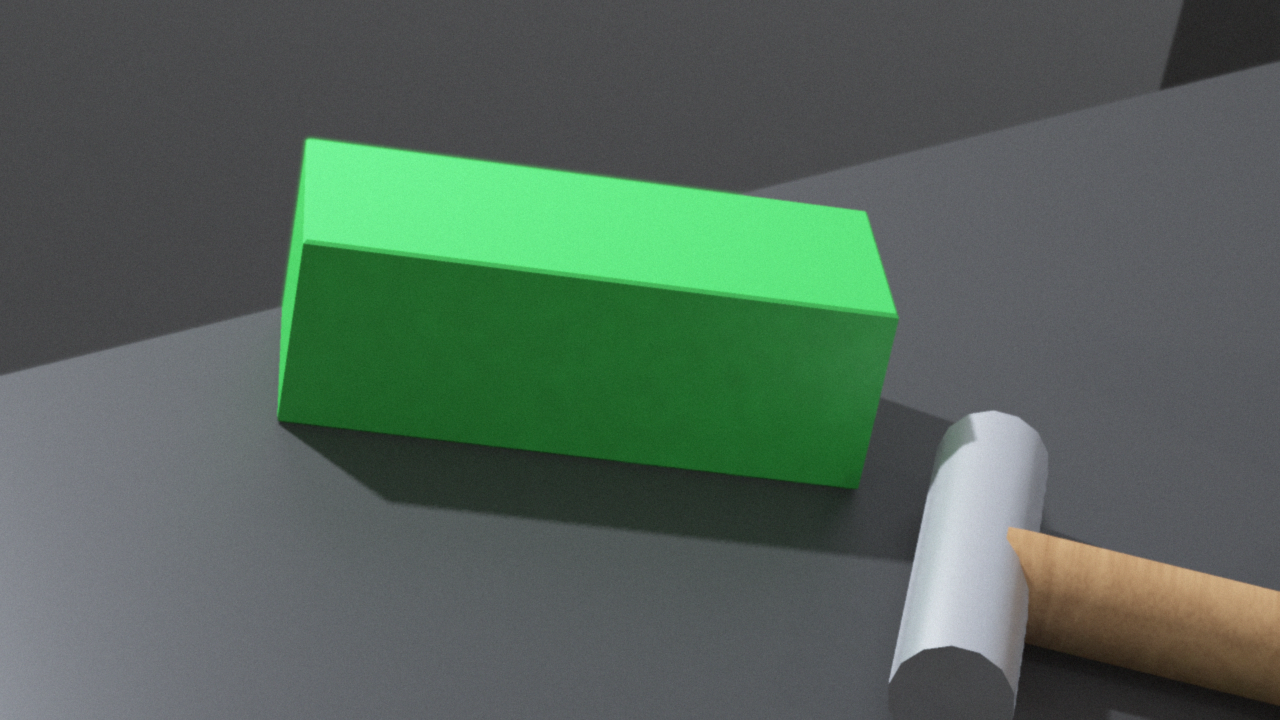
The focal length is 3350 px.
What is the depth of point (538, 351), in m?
0.78
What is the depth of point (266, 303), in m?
2.40
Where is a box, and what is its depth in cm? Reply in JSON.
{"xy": [583, 316], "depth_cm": 77.5}
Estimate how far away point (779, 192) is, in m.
0.95
